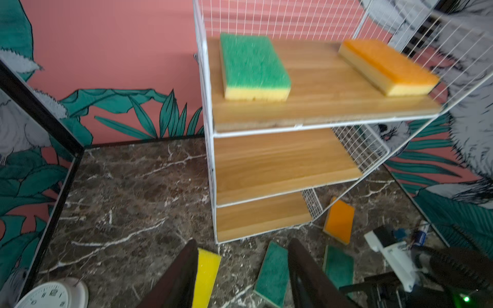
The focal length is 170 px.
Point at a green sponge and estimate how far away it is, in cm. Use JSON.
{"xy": [255, 78], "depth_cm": 17.9}
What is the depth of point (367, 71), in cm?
24.0
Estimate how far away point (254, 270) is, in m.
0.452
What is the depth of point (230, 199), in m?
0.298
